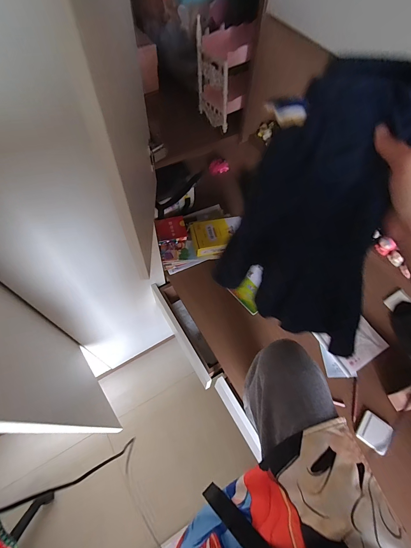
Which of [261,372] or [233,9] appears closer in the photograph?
[261,372]

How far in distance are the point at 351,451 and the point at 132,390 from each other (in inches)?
67.35

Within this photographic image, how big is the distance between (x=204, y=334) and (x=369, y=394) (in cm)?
56.4

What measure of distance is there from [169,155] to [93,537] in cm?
197.3

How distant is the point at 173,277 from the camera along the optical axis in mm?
1073

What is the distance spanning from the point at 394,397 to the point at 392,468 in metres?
0.193

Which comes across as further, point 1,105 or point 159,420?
point 159,420

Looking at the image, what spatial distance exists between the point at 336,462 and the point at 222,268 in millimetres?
322

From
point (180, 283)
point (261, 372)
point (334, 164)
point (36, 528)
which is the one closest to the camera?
point (334, 164)

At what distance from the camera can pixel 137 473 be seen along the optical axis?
143.4cm

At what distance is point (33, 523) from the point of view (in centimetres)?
133.1

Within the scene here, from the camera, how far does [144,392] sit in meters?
1.929

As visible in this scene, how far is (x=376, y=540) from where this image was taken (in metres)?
0.349

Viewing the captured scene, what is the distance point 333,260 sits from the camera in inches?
13.95

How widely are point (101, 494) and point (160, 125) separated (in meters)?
1.945

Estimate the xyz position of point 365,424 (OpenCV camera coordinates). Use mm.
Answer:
(491, 462, 860)

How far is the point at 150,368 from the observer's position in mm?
1978

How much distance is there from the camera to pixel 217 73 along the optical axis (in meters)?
0.629

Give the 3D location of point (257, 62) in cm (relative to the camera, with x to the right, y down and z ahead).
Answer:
(10.9, -44.1, 58.6)

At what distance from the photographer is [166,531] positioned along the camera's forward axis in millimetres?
1362

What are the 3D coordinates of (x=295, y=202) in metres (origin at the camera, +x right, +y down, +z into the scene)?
(0.116, -0.092, 0.359)

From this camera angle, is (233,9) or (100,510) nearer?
(233,9)

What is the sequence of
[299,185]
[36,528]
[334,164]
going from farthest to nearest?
1. [36,528]
2. [299,185]
3. [334,164]
